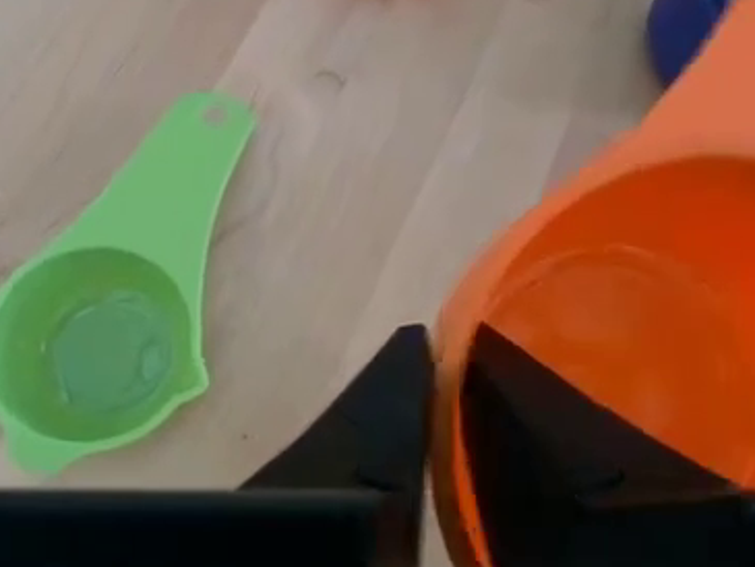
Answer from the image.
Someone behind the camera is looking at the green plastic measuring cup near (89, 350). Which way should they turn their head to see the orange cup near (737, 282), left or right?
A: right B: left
A

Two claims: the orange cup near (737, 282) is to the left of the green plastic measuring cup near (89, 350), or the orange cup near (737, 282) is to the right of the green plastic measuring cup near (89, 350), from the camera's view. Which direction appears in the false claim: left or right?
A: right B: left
B

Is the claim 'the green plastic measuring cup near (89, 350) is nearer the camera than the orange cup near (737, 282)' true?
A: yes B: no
B

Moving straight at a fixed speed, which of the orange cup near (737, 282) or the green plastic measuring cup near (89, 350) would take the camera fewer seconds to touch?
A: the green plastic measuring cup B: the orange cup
B

